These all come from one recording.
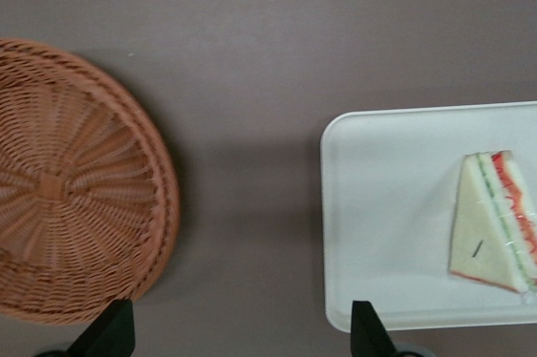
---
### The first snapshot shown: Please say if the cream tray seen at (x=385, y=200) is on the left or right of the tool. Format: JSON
{"estimate": "right"}

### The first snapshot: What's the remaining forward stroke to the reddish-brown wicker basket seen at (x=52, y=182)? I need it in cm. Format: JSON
{"estimate_cm": 24.4}

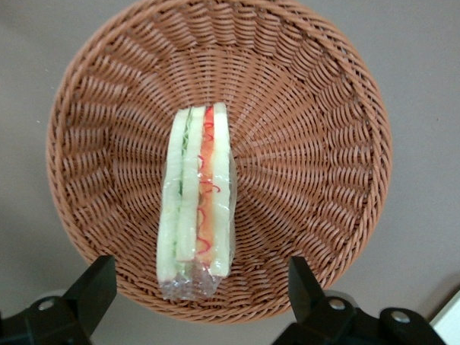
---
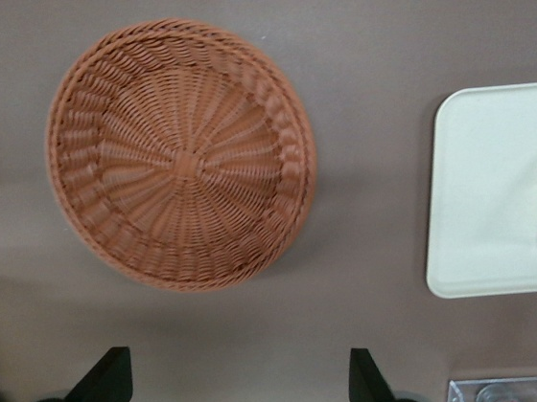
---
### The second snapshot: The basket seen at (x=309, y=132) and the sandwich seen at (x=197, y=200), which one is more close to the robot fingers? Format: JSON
{"estimate": "sandwich"}

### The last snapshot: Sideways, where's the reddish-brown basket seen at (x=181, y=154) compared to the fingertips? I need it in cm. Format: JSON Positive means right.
{"right_cm": -9.1}

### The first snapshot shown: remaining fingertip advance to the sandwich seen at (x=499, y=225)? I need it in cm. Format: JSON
{"estimate_cm": 24.0}

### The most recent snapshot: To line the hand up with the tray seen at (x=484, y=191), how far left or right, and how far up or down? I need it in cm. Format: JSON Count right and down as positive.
{"right_cm": 28.1, "down_cm": -5.6}

